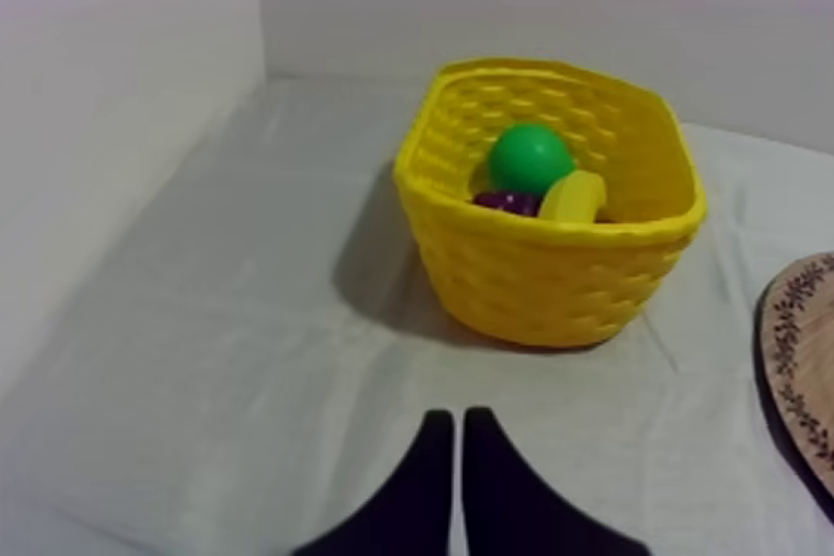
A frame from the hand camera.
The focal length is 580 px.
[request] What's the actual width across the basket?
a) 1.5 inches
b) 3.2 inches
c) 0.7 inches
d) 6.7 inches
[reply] d)
